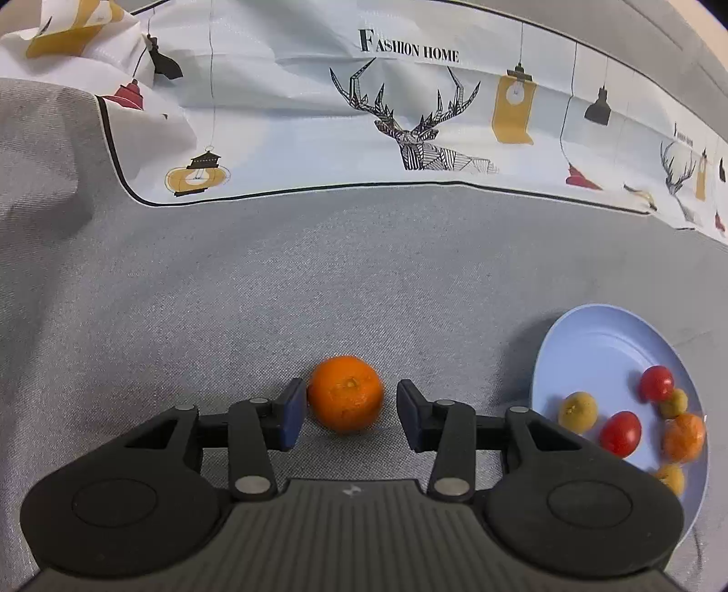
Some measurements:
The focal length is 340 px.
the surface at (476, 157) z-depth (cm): 35.5
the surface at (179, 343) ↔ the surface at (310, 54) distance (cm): 31.6
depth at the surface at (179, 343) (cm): 18.1
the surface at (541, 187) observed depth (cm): 33.3
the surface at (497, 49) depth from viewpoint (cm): 30.7
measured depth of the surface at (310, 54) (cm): 28.9
